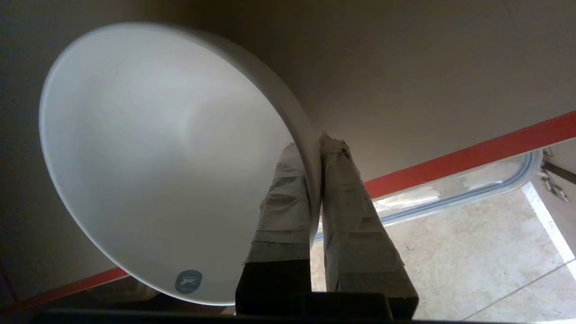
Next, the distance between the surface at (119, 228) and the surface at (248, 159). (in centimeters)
9.0

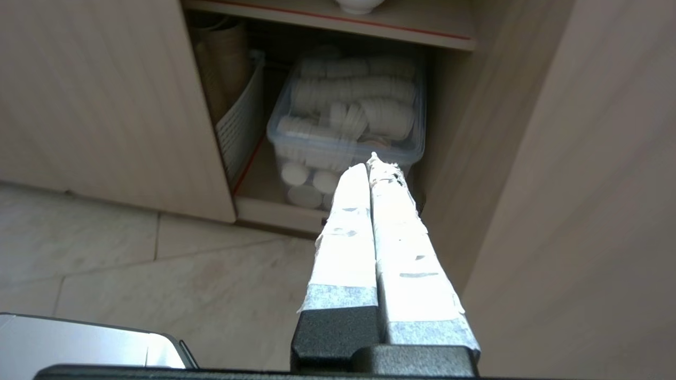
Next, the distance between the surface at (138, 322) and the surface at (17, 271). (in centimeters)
31.9

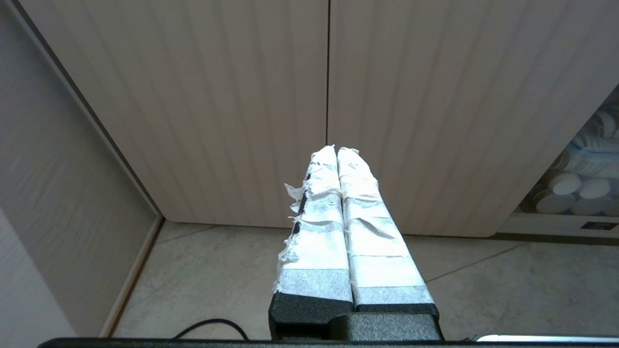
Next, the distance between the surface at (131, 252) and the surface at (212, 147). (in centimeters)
39.8

